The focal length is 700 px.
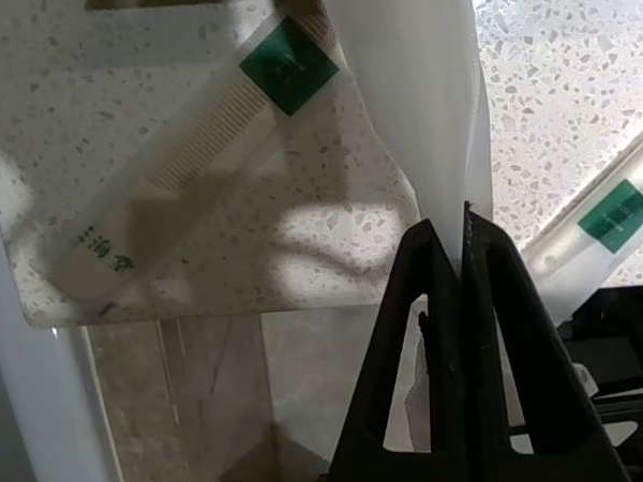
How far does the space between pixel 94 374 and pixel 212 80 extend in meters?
0.414

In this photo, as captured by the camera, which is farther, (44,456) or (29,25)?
(44,456)

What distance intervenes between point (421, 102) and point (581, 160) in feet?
0.675

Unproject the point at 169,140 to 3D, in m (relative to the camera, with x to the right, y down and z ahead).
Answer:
(-0.059, -0.040, 0.291)

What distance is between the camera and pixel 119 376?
2.058 ft

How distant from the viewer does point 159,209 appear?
11.88 inches

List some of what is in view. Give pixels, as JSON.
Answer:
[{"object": "packet", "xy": [401, 39]}]

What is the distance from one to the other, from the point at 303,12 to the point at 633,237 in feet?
0.564

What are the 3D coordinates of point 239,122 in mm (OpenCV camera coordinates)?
(-31, -47, 287)

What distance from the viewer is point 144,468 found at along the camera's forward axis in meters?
0.668

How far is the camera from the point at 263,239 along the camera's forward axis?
31.0 cm

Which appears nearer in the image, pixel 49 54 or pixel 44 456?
pixel 49 54

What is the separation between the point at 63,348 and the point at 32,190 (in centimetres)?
31.7

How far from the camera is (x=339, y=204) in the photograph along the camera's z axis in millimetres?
303

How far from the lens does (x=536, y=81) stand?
0.282 m

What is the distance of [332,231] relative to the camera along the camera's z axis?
1.011 ft

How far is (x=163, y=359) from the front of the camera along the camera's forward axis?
24.60 inches
